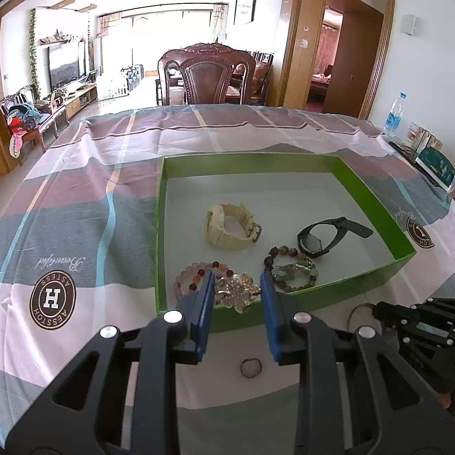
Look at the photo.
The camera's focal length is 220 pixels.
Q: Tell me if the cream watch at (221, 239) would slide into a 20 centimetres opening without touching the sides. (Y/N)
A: Y.
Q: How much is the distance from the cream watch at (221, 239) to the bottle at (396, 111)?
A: About 103.0 centimetres.
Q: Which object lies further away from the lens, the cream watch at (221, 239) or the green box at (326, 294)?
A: The cream watch.
